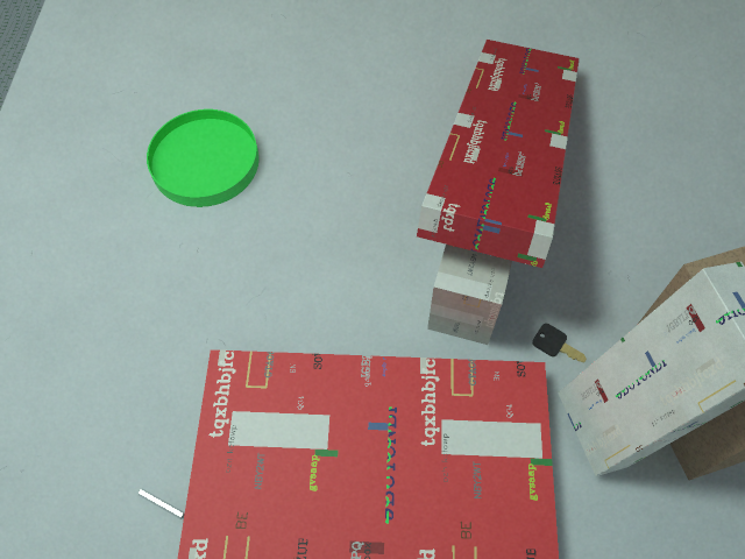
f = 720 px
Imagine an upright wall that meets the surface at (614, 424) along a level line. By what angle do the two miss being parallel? about 15 deg
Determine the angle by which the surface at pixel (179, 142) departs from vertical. about 90 deg
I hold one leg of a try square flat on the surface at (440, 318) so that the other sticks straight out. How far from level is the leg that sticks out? about 0 deg
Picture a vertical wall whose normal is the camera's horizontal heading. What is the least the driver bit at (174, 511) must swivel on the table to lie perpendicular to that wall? about 62 deg
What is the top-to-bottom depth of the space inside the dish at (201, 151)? about 0.01 m
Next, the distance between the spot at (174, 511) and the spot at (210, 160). about 0.28 m
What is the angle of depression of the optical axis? about 62 deg
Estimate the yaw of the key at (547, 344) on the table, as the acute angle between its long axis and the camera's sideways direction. about 35 deg
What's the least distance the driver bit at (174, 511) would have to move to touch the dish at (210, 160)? about 0.22 m
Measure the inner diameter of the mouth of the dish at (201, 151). about 0.09 m
